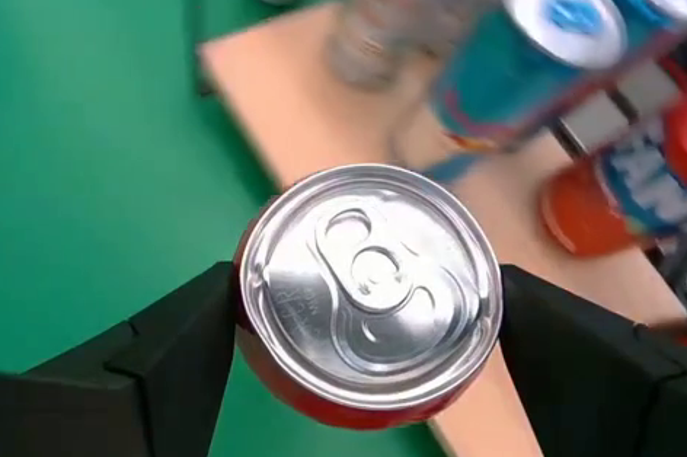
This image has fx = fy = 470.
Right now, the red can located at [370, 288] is 0.015 m from the gripper tips.
